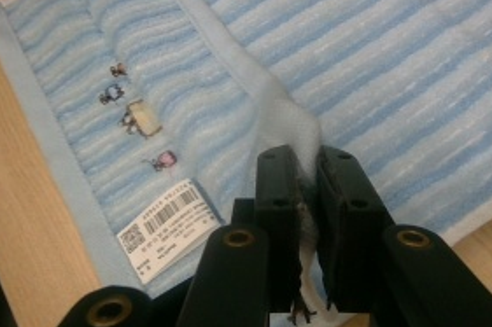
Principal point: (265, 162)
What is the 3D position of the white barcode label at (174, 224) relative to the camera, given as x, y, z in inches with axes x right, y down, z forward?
(-1.6, 1.1, 6.7)
